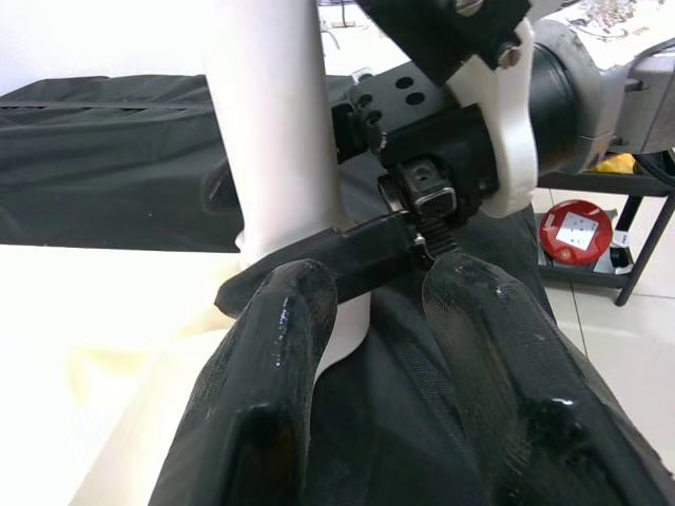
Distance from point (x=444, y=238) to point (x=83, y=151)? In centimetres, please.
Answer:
approx. 41.0 centimetres
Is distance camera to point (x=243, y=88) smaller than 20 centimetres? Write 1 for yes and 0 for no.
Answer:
1
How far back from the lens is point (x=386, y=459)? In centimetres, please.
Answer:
approx. 16.6 centimetres
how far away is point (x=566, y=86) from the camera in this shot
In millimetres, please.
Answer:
approx. 133 millimetres
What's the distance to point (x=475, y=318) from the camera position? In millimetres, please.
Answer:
approx. 70 millimetres
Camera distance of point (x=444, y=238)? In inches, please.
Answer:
approx. 5.6 inches
